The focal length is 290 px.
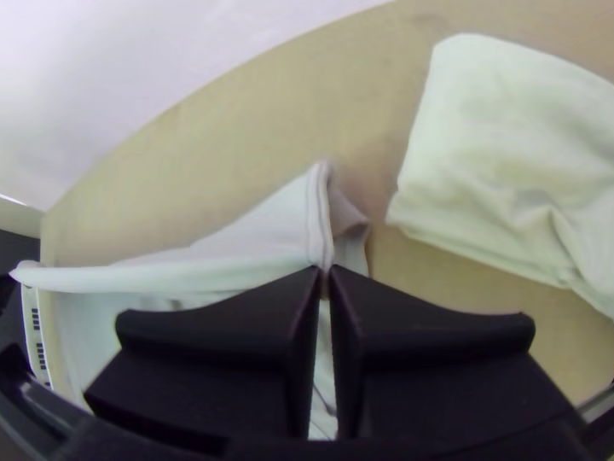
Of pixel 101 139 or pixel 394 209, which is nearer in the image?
pixel 394 209

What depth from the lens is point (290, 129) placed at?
236 mm

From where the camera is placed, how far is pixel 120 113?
1.435 ft

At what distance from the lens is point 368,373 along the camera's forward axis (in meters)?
0.041

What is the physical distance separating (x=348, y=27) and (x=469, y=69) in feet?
0.467

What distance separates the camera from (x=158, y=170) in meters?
0.303

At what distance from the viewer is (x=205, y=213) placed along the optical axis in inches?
10.26

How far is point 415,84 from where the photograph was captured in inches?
7.69

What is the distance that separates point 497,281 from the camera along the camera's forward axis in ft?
0.520

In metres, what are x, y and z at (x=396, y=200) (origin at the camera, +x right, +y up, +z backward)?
(0.050, 0.016, -0.159)

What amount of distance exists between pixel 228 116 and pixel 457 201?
22.7 centimetres

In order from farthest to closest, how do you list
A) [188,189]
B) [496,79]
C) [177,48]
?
[177,48] > [188,189] > [496,79]

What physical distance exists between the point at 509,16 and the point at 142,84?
1.695 feet

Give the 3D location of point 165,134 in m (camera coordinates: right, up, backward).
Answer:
(-0.171, 0.109, -0.308)

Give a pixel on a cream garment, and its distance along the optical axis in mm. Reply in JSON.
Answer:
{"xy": [531, 171], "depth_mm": 119}

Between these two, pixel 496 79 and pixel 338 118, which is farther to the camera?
pixel 338 118

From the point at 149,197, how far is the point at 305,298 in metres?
0.299

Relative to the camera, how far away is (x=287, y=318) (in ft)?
0.182
